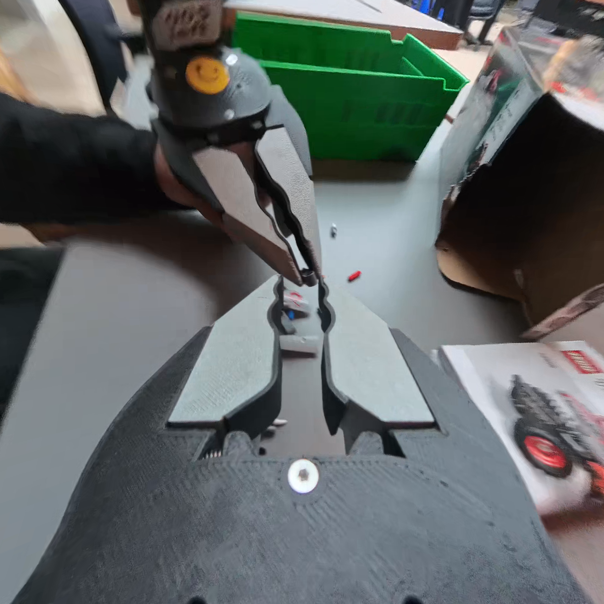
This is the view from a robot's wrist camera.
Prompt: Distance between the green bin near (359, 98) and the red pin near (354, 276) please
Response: 23.1 centimetres

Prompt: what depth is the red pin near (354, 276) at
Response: 24.8 centimetres

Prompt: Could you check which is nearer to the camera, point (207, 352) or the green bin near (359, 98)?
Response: Point (207, 352)

